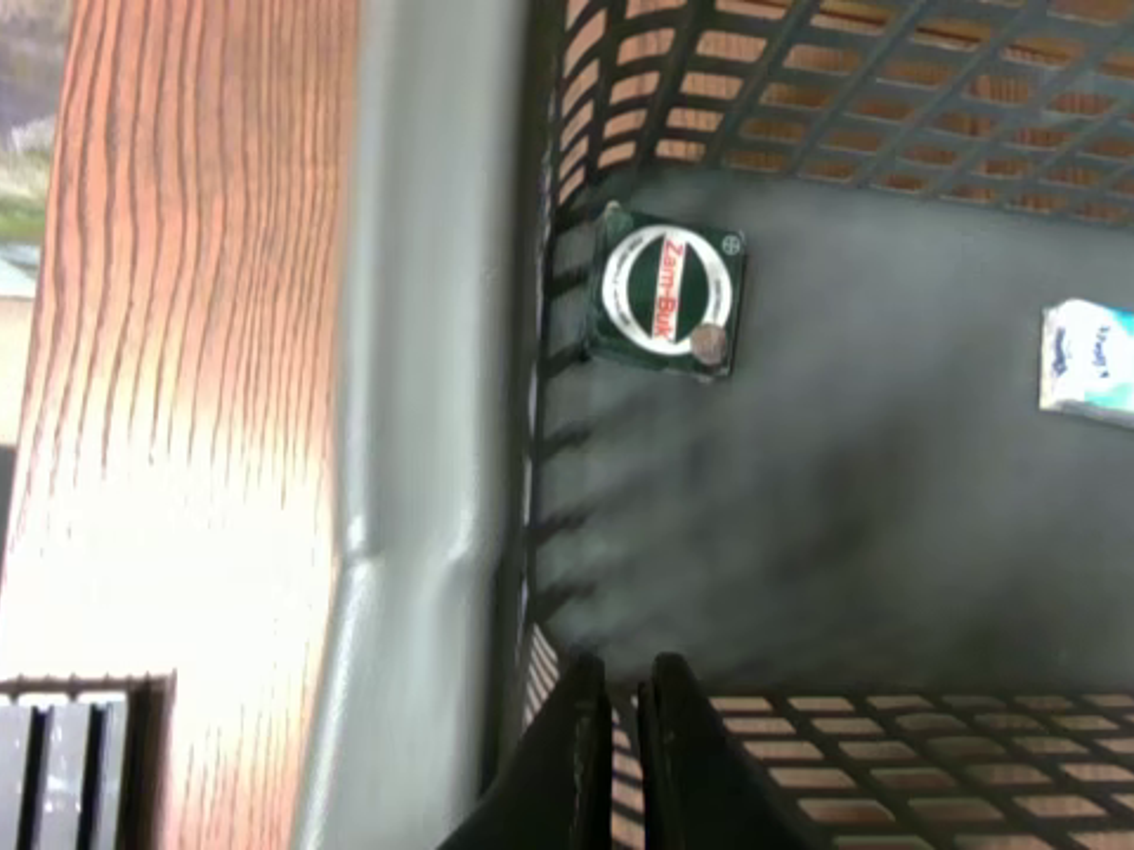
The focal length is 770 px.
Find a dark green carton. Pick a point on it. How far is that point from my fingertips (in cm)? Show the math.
Where the fingertips would meet: pixel (611, 697), depth ≈ 9.5 cm
Dark green carton: pixel (667, 270), depth ≈ 31.4 cm
Ahead = object depth - fingertip depth = 31.4 - 9.5 = 21.9 cm
Right of the fingertips ≈ 2.1 cm
Down from the fingertips ≈ -9.7 cm
Distance = √(ahead² + right² + down²) = √(21.9² + 2.1² + (-9.7)²) = 24.0 cm
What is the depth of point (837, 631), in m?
0.321
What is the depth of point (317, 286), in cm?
34.2
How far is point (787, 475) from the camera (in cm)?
32.2
